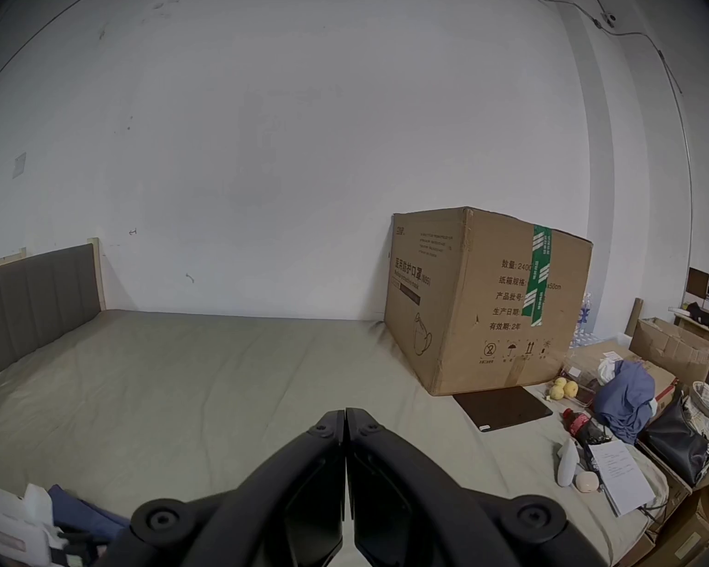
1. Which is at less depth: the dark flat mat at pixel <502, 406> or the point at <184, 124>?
the dark flat mat at pixel <502, 406>
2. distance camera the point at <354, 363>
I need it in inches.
31.5 in
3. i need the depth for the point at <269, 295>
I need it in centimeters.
113.9 cm
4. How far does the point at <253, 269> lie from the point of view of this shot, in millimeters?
1105 mm
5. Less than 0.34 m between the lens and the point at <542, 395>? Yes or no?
no
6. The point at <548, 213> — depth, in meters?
1.253 m
